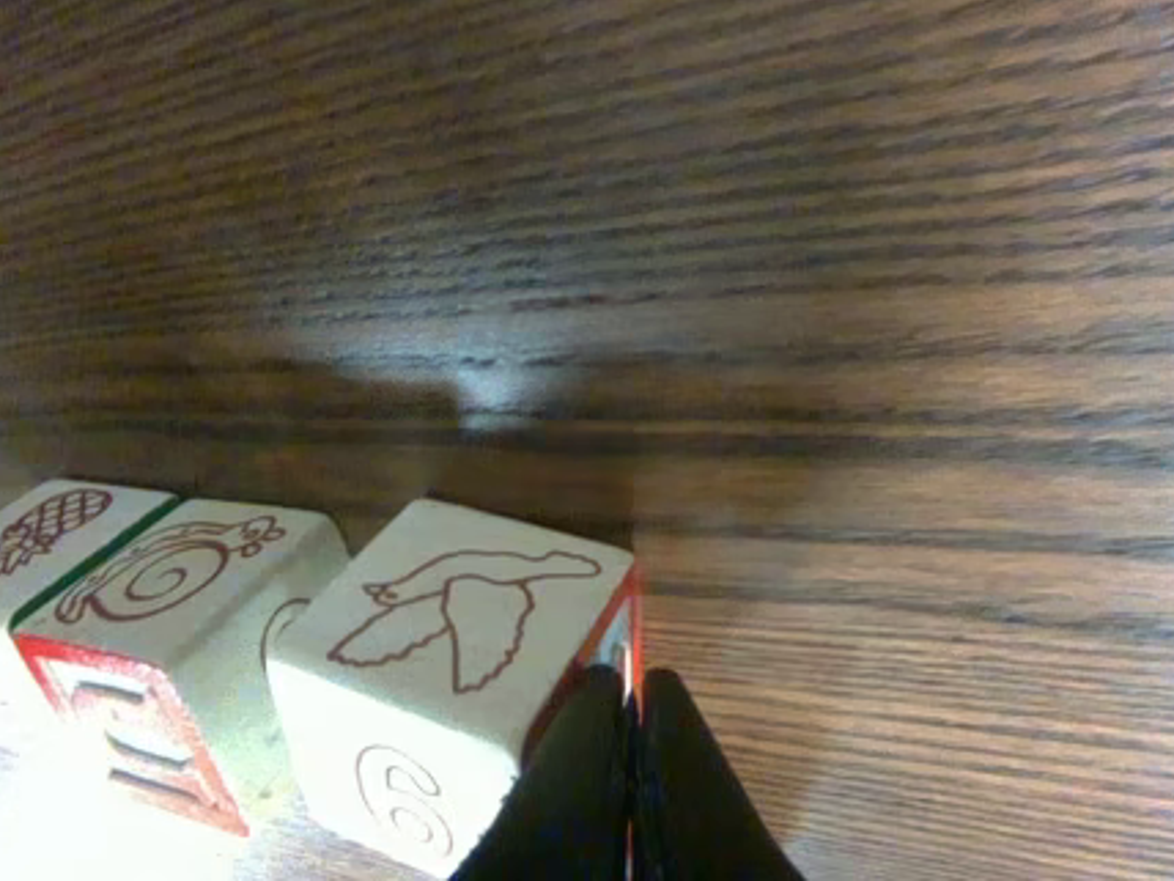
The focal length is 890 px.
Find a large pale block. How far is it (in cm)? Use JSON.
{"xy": [423, 662], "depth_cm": 9.1}
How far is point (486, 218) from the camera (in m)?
0.091
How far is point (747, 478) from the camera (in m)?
0.093
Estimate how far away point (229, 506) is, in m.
0.131
